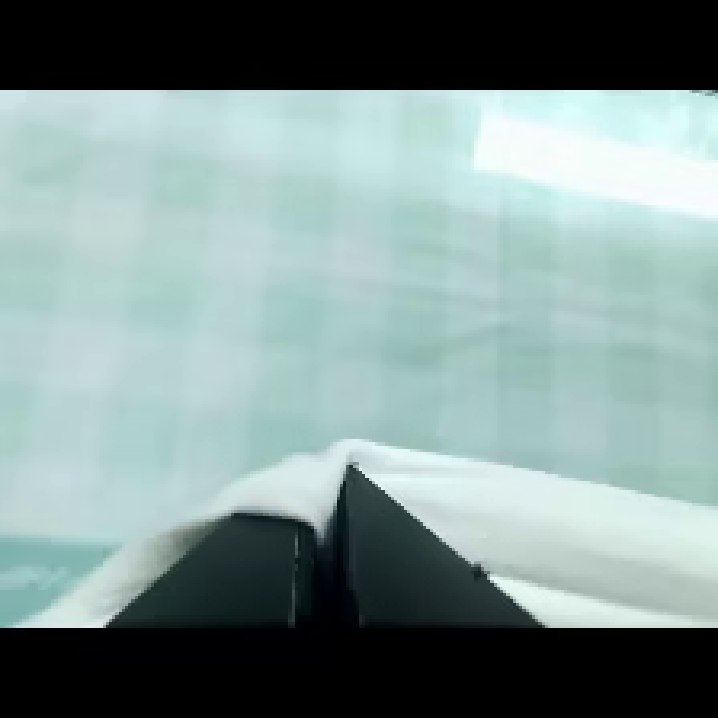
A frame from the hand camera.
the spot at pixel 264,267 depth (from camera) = 46 cm.
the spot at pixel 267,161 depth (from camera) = 48 cm.
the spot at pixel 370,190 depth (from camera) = 49 cm.
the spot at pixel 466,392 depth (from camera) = 47 cm.
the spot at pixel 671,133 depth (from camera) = 55 cm.
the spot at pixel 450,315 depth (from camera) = 48 cm.
